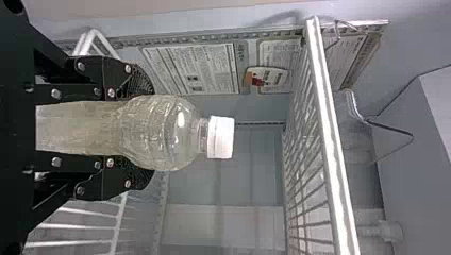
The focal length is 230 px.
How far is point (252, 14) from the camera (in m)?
0.284
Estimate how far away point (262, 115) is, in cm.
52.2
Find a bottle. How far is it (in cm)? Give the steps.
Position in the image: (149, 129)
Opposite edges: (135, 98), (135, 163)
Apparent size = 163 - 98 = 65 px
Real size ≈ 4.1 cm
Distance = focal length × real size / apparent size = 230 × 4.1 / 65 = 14.5 cm
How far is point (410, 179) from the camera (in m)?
0.389
